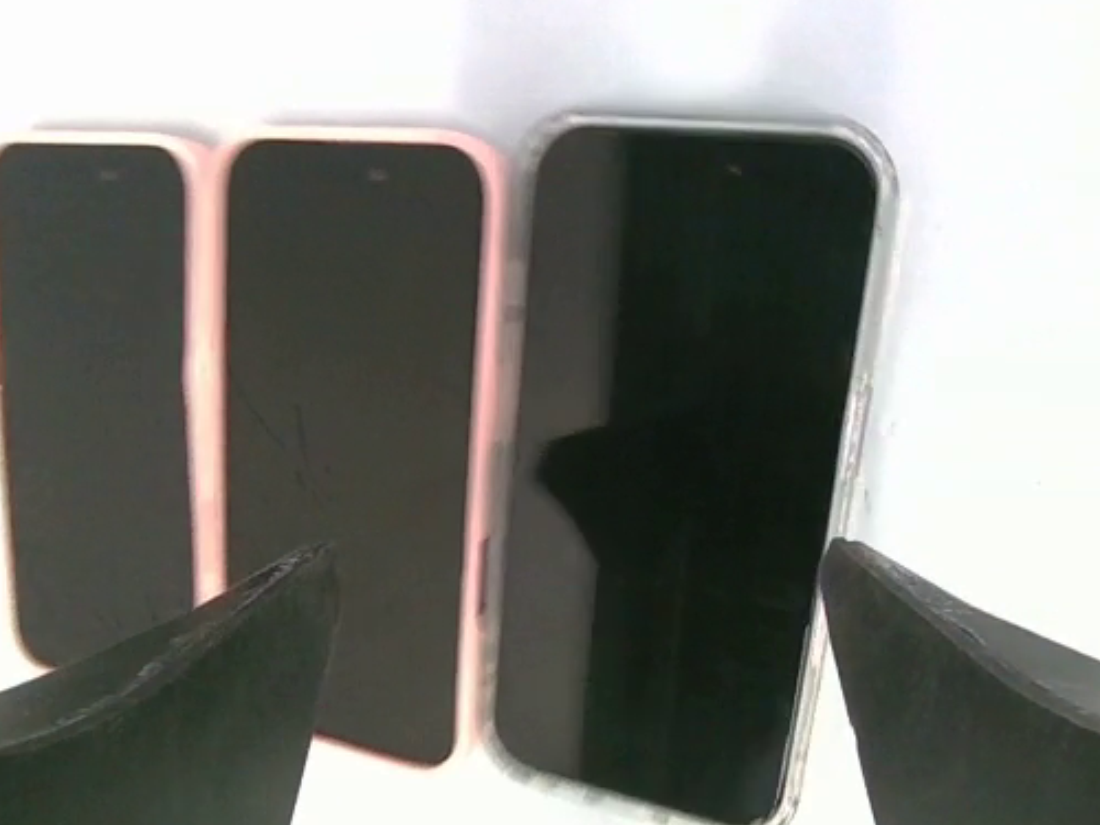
wondering how long the phone seen at (359,229) is
About 145 millimetres

What's the distance from my viewpoint to the phone seen at (359,229)?
About 188 millimetres

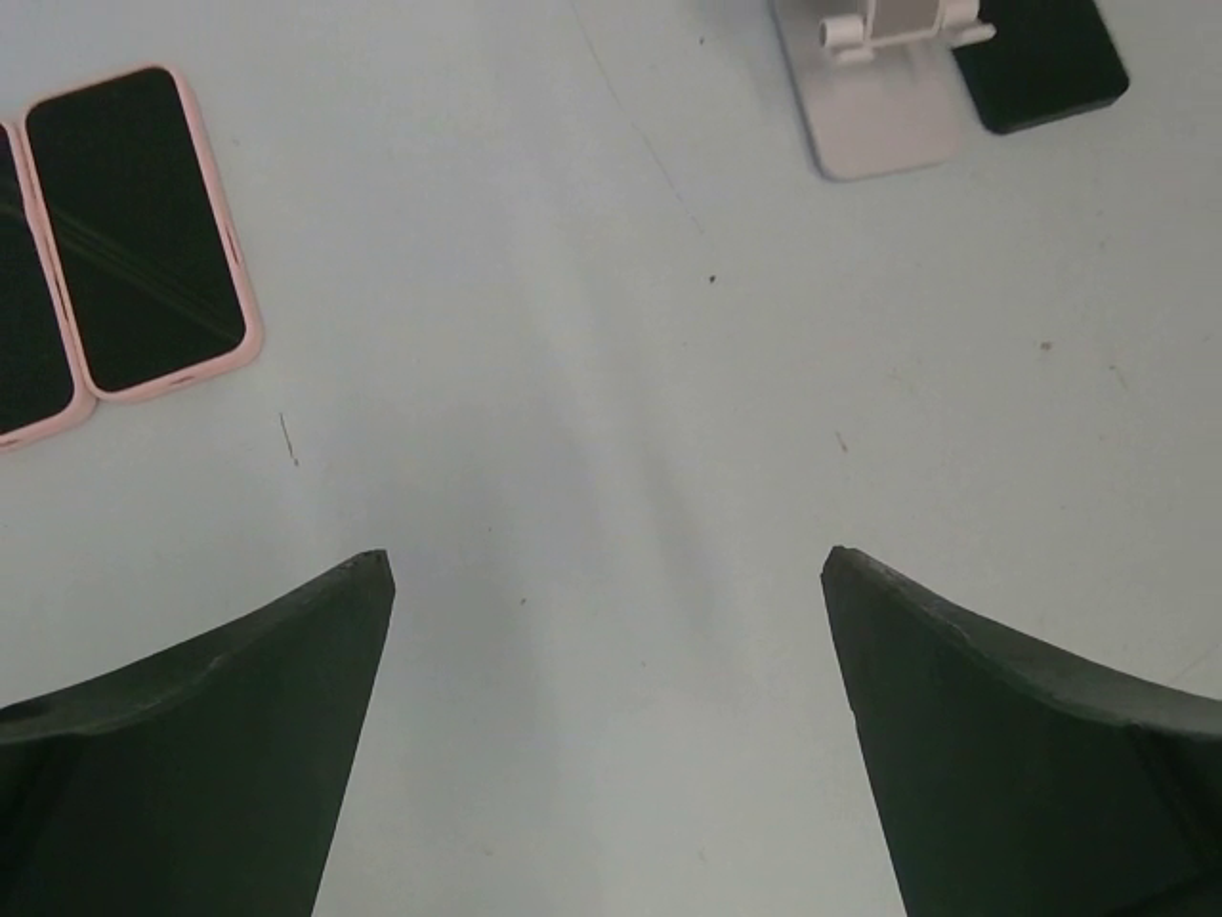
What's the distance from my viewpoint to the phone seen at (146,258)?
About 321 millimetres

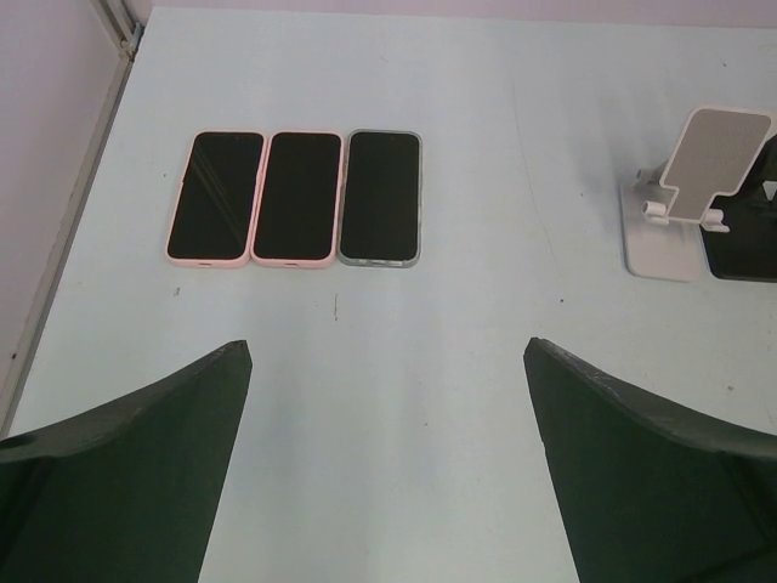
What's the distance from my viewpoint to the phone seen at (211,225)?
About 426 millimetres

